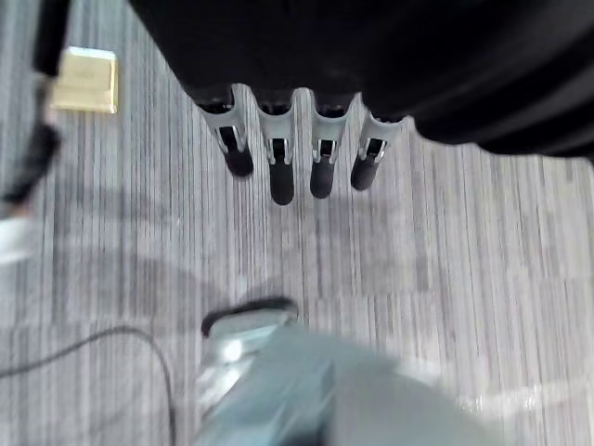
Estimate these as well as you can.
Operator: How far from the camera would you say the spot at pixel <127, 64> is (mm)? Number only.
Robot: 549
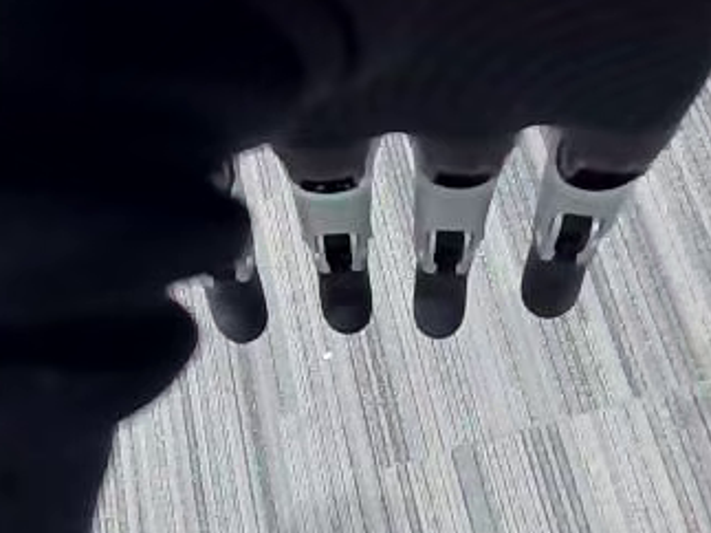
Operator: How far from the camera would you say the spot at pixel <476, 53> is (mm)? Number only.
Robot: 79
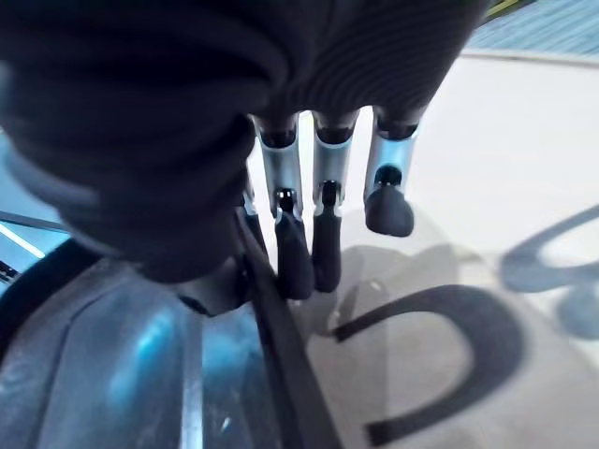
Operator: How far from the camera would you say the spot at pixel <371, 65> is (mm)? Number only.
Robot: 67
